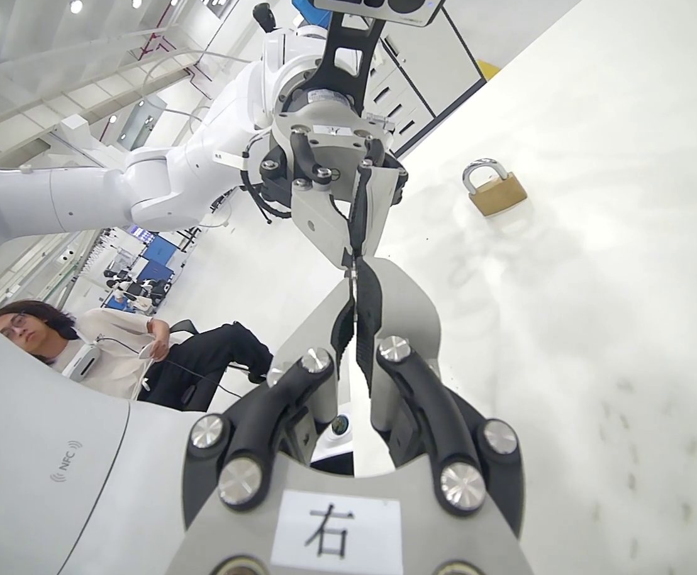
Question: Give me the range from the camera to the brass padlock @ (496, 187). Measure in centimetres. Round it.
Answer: About 29 cm

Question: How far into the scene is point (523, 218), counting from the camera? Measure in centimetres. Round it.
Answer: About 28 cm

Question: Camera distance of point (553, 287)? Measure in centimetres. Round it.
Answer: About 23 cm

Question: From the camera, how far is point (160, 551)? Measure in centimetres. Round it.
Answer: About 28 cm

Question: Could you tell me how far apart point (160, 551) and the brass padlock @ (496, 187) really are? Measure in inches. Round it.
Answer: About 19 in

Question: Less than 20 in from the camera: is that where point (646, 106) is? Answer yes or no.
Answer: Yes

